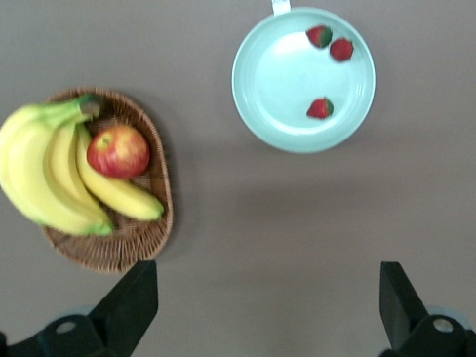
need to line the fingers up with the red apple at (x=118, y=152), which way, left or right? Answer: Left.
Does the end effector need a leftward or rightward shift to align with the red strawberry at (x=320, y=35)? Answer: Right.
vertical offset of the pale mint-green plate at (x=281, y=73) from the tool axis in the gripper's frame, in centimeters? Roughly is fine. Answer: 11 centimeters up.
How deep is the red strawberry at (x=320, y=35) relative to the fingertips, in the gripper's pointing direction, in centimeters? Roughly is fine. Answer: 37 centimeters.
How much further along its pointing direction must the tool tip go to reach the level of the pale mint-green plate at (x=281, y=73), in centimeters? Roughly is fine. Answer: 39 centimeters.
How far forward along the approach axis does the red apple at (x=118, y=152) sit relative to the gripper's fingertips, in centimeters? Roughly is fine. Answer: 33 centimeters.
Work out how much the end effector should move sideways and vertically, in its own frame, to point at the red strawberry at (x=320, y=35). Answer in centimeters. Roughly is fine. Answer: 5 centimeters right and 16 centimeters up.
